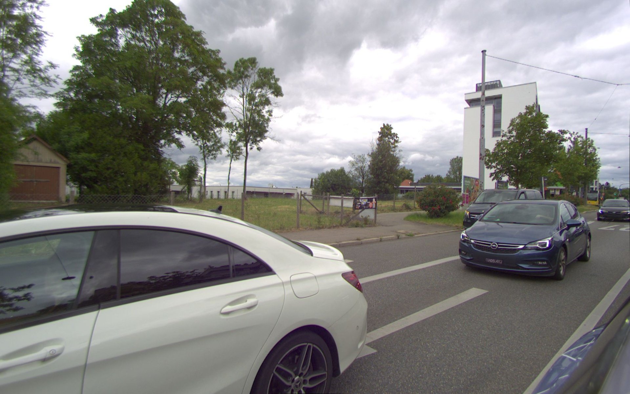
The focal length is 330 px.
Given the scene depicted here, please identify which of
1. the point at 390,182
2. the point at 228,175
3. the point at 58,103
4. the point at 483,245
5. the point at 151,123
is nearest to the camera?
the point at 483,245

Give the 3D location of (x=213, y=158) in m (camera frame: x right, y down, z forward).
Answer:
(-11.73, -4.06, 39.39)

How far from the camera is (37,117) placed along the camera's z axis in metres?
17.9

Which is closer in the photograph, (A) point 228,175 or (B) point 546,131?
(B) point 546,131

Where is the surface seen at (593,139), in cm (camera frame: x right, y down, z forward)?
(3753, -685, 4332)

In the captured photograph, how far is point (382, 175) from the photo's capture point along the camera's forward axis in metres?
59.0

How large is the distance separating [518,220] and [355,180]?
5374cm

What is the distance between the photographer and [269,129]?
3464 centimetres

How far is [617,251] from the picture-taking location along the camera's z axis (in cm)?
877

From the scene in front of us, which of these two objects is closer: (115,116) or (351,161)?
(115,116)

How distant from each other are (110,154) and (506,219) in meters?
22.6

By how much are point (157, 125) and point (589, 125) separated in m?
56.1

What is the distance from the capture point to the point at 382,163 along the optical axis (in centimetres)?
5826

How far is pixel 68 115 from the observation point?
20.7 m

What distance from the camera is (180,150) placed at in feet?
78.2

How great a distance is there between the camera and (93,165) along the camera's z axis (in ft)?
66.5

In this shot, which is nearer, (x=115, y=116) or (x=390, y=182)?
(x=115, y=116)

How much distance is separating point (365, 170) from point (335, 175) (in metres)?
7.65

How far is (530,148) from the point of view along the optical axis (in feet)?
85.4

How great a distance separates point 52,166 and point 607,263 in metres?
25.3

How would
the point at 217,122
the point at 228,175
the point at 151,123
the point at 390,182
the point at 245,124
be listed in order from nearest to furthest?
the point at 151,123
the point at 217,122
the point at 245,124
the point at 228,175
the point at 390,182

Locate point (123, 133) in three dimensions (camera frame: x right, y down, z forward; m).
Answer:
(-12.61, -3.85, 21.96)

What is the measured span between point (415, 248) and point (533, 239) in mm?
3550
